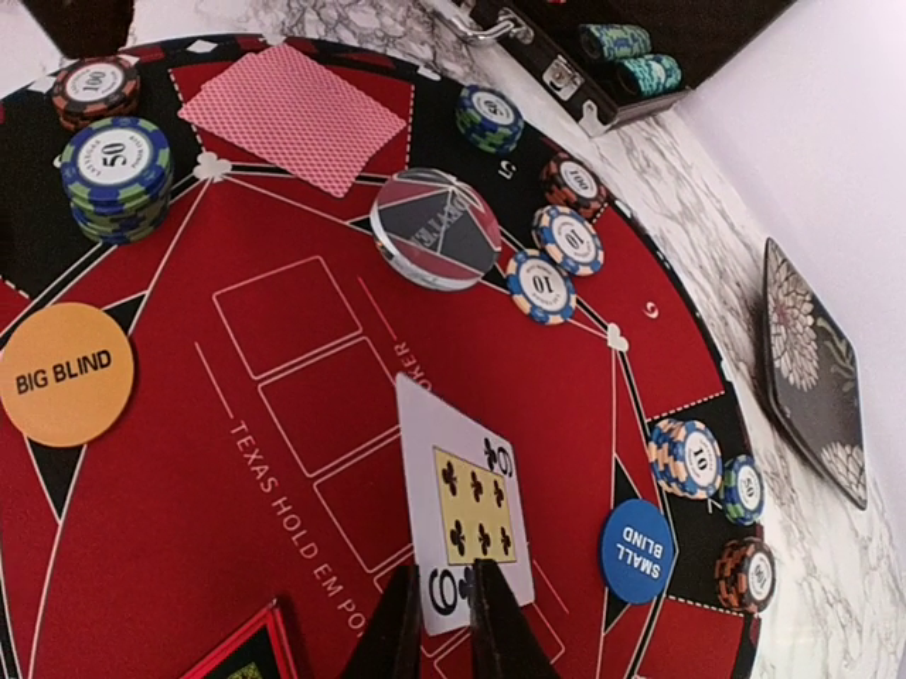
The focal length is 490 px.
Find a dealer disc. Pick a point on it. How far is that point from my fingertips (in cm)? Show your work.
Where the fingertips would meet: at (446, 583), depth: about 9.4 cm
Dealer disc: at (435, 229), depth: about 20.8 cm
Ahead = object depth - fingertip depth = 20.8 - 9.4 = 11.4 cm
Right of the fingertips: about -0.4 cm
Down from the fingertips: about -9.8 cm
Straight-line distance = sqrt(ahead^2 + right^2 + down^2) = sqrt(11.4^2 + (-0.4)^2 + (-9.8)^2) = 15.0 cm
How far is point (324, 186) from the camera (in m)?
0.20
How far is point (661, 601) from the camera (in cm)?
19.0
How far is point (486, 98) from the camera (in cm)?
25.3
